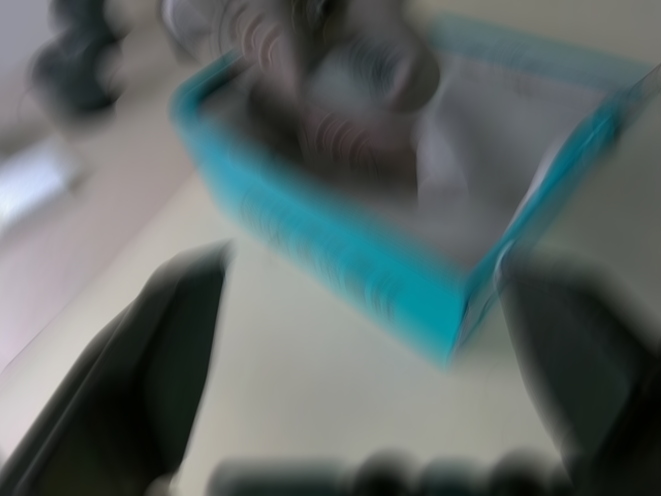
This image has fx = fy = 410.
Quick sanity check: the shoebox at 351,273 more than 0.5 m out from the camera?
no
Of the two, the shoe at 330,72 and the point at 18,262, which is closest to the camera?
the shoe at 330,72
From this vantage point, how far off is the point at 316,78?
0.183 m
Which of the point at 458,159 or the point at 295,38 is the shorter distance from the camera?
the point at 295,38
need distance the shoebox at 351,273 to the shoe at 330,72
0.108 m
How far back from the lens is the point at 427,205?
0.281 m
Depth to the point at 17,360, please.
0.276 m
